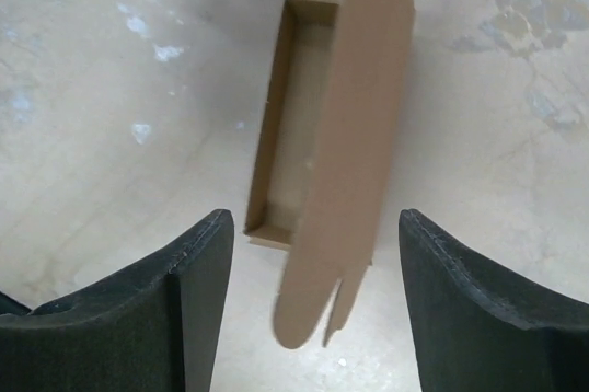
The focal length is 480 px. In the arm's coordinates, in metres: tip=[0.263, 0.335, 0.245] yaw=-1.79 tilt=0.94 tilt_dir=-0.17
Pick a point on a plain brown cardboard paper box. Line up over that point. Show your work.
Plain brown cardboard paper box: pixel (312, 217)
Going straight down, the gripper lands at: (330, 208)
Error right in the picture ~ -0.007 m
Error up in the picture ~ -0.004 m
Picture right, in the arm's axes = (cos(yaw), sin(yaw)) = (cos(-1.79), sin(-1.79)) = (-0.217, -0.976)
Picture up, in the arm's axes = (-sin(yaw), cos(yaw)) = (0.976, -0.217)
Move = error right * picture right + error up * picture up = -0.007 * (-0.217, -0.976) + (-0.004) * (0.976, -0.217) = (-0.002, 0.008) m
Goal = tip + move = (0.263, 0.335) + (-0.002, 0.008) = (0.261, 0.343) m
Length of the move = sqrt((-0.002)**2 + 0.008**2) = 0.008 m
Lined up before moving (within 0.02 m)? 0.008 < 0.02, so yes
